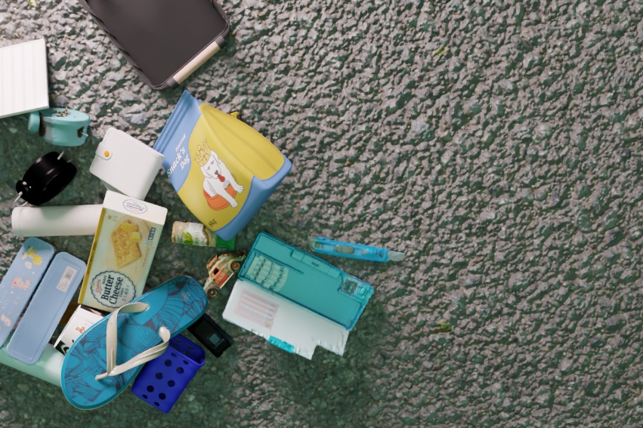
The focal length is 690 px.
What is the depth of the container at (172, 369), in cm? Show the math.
Edge pixels: (191, 340), (146, 402)
Real size across the view ≈ 13.7 cm
Size in the image = √((191 − 146)² + (402 − 340)²) = 77 px
Distance = focal length × real size / size in the image = 690 × 13.7 / 77 = 122.8 cm
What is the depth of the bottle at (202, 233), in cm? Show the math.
Edge pixels: (171, 233), (235, 239)
Real size across the view ≈ 11.2 cm
Size in the image = √((235 − 171)² + (239 − 233)²) = 64 px
Distance = focal length × real size / size in the image = 690 × 11.2 / 64 = 120.7 cm
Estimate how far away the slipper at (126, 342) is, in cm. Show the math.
Edge pixels: (66, 397), (191, 277)
Real size across the view ≈ 28.7 cm
Size in the image = √((191 − 66)² + (397 − 277)²) = 173 px
Distance = focal length × real size / size in the image = 690 × 28.7 / 173 = 114.5 cm
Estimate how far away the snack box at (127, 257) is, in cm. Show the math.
Edge pixels: (138, 199), (104, 310)
Real size across the view ≈ 19.8 cm
Size in the image = √((138 − 104)² + (310 − 199)²) = 116 px
Distance = focal length × real size / size in the image = 690 × 19.8 / 116 = 117.8 cm
